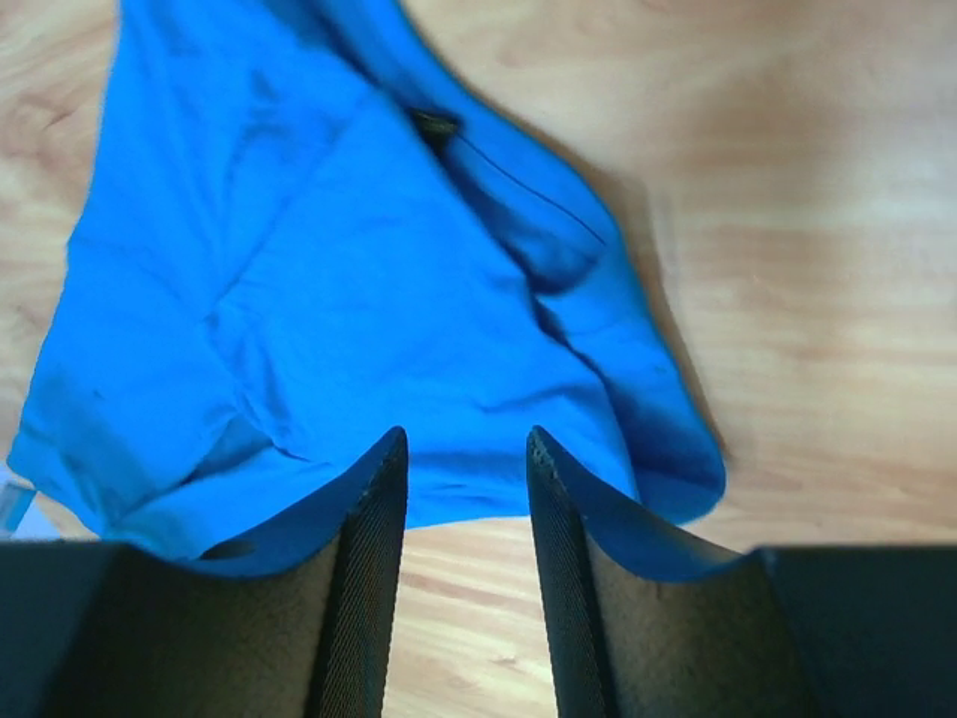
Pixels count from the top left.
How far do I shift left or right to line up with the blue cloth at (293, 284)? left 7.4 cm
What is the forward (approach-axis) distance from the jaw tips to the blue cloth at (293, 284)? 10.0 cm
